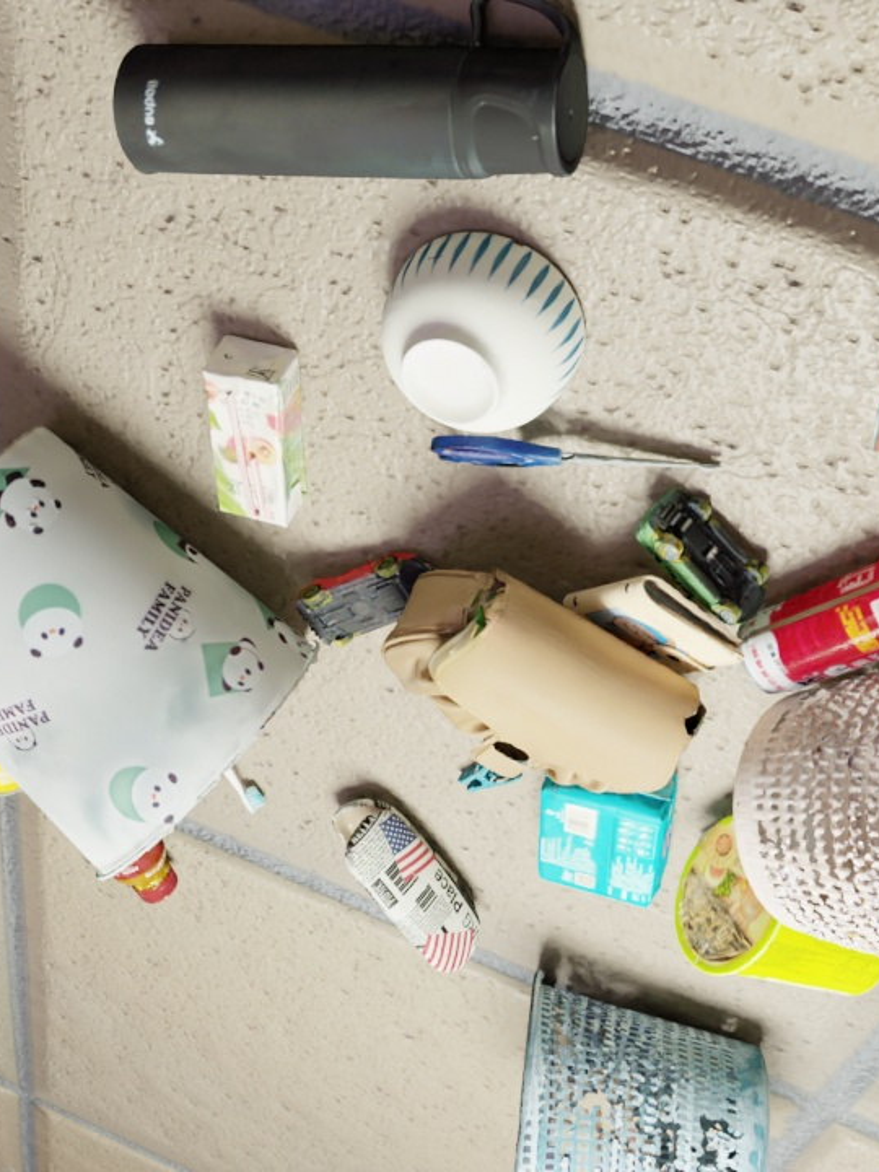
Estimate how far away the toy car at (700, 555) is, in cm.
89.4
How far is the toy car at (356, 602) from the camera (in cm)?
103.8
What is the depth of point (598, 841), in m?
1.07
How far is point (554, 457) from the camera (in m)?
0.89
